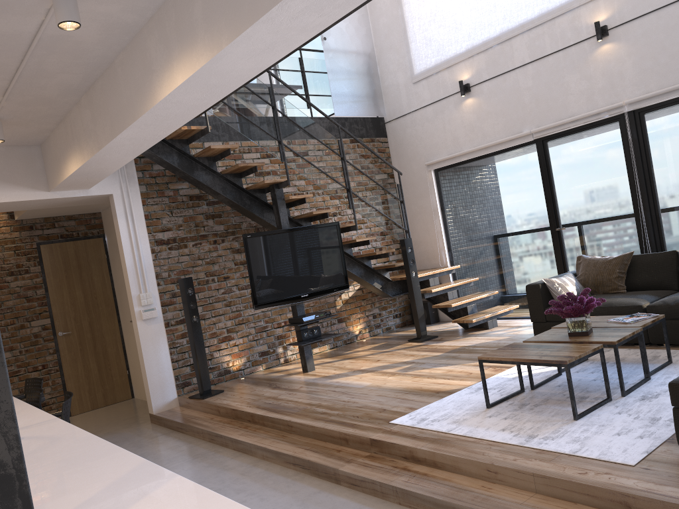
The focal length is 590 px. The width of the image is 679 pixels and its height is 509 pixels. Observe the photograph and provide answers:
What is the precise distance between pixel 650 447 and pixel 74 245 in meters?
6.61

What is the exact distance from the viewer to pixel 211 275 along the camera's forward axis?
6460 mm

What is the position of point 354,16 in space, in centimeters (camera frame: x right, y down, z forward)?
(20, -339, 806)

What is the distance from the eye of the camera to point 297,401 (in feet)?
16.4

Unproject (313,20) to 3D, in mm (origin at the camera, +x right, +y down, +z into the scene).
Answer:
(-116, -1072, 2597)

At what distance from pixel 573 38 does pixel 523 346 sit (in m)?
3.76

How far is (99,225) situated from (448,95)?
186 inches

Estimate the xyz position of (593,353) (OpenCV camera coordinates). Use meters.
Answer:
(1.52, 0.54, 3.52)

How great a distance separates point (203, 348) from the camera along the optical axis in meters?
5.90

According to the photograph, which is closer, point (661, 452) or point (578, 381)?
point (661, 452)

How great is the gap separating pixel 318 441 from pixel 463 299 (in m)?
3.35

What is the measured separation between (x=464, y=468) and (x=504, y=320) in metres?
4.35

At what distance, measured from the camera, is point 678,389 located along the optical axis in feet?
8.74

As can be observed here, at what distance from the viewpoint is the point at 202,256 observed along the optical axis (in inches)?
253

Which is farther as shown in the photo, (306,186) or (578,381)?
(306,186)

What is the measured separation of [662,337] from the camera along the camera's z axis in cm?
461

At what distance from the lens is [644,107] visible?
567 centimetres

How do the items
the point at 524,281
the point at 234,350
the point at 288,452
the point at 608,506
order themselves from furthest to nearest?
the point at 524,281 > the point at 234,350 > the point at 288,452 > the point at 608,506

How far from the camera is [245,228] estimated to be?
677 centimetres

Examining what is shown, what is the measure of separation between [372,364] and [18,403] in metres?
3.54

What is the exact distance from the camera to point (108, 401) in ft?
24.1

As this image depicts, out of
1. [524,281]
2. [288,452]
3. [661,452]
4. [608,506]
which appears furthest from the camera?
[524,281]
